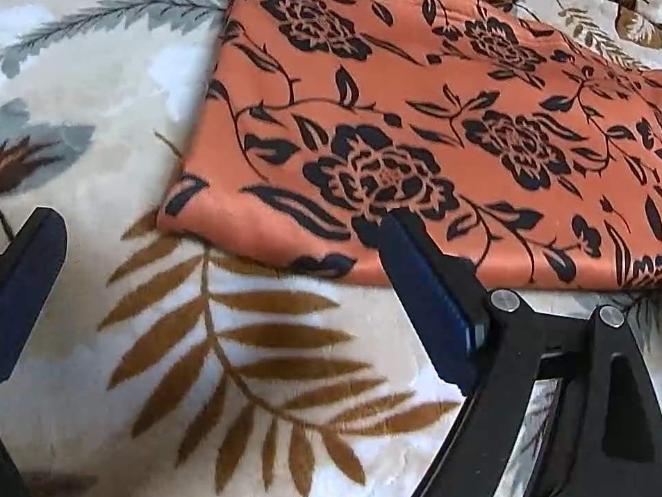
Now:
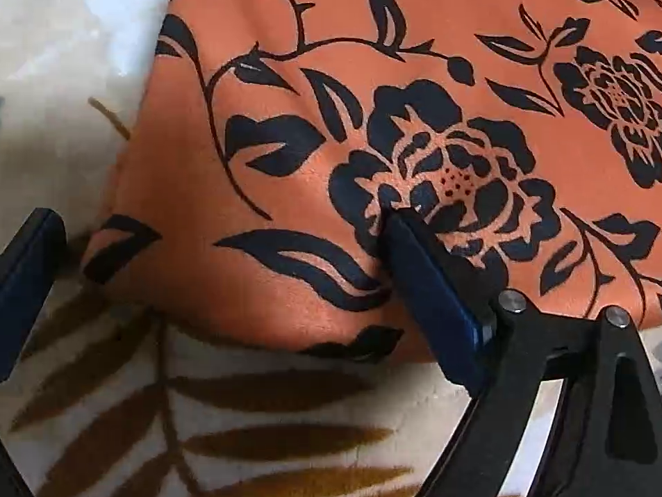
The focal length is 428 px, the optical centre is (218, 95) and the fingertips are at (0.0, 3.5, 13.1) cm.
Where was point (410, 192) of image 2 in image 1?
[360, 179]
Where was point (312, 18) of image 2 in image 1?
[299, 87]
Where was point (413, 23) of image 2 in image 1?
[364, 93]
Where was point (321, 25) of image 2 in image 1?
[304, 91]
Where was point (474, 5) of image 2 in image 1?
[409, 83]
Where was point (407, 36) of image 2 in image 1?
[359, 100]
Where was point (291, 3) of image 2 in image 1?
[286, 78]
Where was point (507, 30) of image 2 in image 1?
[430, 99]
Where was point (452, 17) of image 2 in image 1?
[391, 90]
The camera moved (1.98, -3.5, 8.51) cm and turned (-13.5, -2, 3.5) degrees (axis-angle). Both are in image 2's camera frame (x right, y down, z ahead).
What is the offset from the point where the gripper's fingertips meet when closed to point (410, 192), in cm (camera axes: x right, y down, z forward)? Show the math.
In image 1: (360, 179)
Lens distortion: significant, but it mostly cancels in the depth
Without the rotation = (360, 179) rotated by (13.5, 2, -3.5) degrees = (376, 68)
Disparity in y = 68 - 192 = -124 px
Pixels from centre = 68 - 95 = -27 px
Depth = (focal length · move down - pixels from centre · move ahead) / disparity = (428 · (-3.5) - (-27) · 8.51) / (-124) = (-1498 - (-229.77)) / (-124) = -1268.23 / (-124) = 10.2 cm
Right of the camera ≈ 5.0 cm
Down from the camera ≈ 2.5 cm
From the fingertips = (right, down, depth) - fingertips = (5.0, 2.5, 10.2) - (0.0, 3.5, 13.1) = (5.0, -1.0, -2.9) cm
Would the fingertips close on that exact spot? maybe
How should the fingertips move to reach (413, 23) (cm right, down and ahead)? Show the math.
In image 1: (364, 93)
Lens distortion: too large to triangulate
Estimated depth ≈ 14.1 cm
Right of the camera ≈ 7.0 cm
Down from the camera ≈ -2.6 cm
From the fingertips = (right, down, depth) - fingertips = (7.0, -2.6, 14.1) - (0.0, 3.5, 13.1) = (7.0, -6.1, 1.0) cm
Would the fingertips close on that exact spot? no
